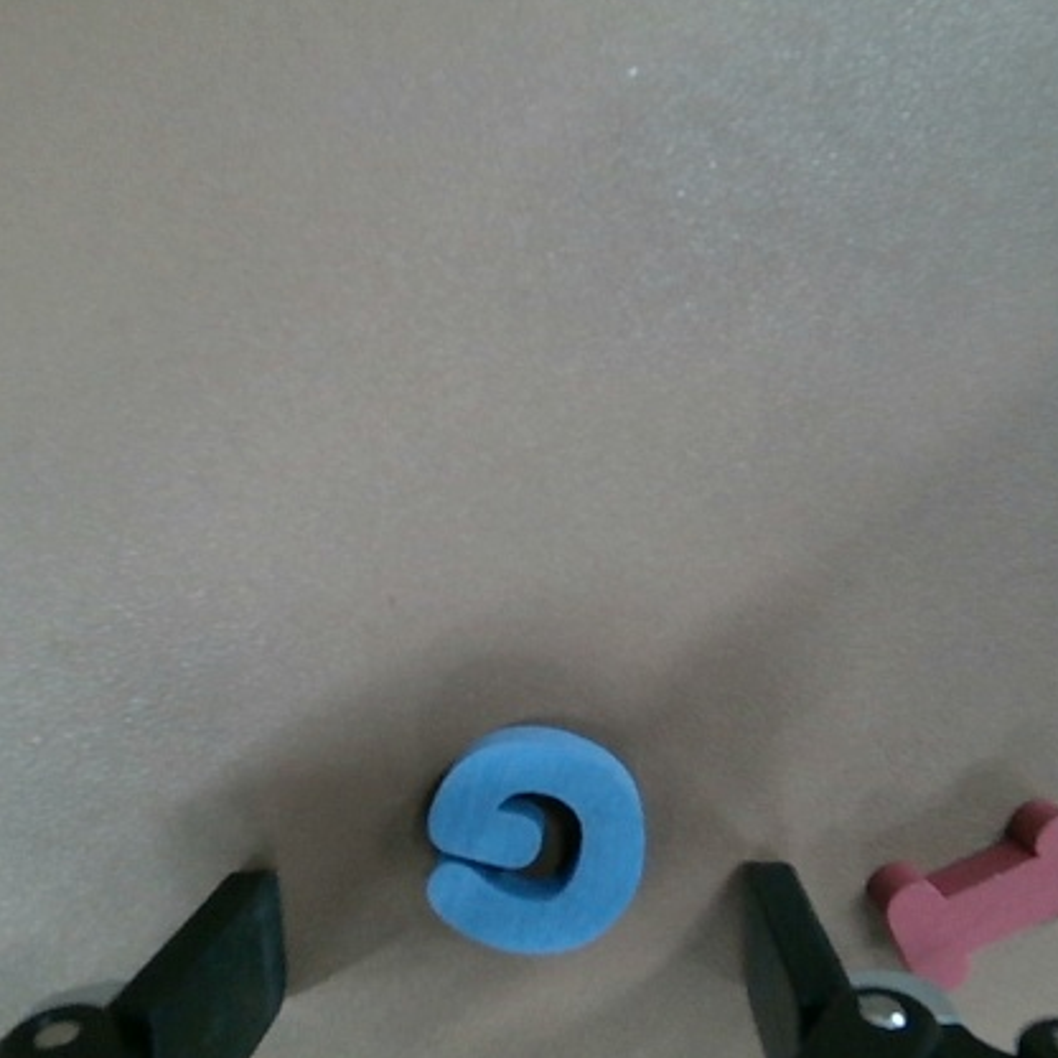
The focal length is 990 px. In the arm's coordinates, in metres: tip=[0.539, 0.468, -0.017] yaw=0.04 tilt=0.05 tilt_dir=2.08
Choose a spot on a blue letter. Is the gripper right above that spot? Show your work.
Blue letter: at (537, 838)
Where the gripper would land: (505, 896)
Offset right in the picture ≈ 0.007 m
Offset up in the picture ≈ 0.018 m
Picture right, in the arm's axes = (cos(yaw), sin(yaw)) = (cos(0.04), sin(0.04)) = (0.999, 0.040)
Picture up, in the arm's axes = (-sin(yaw), cos(yaw)) = (-0.040, 0.999)
Move = offset right × picture right + offset up × picture up = 0.007 × (0.999, 0.040) + 0.018 × (-0.040, 0.999) = (0.006, 0.018) m
Target = tip + move = (0.539, 0.468) + (0.006, 0.018) = (0.545, 0.486) m
Distance to move = √(0.006² + 0.018²) = 0.019 m
Lined up (within 0.02 m)? 0.019 < 0.02, so yes
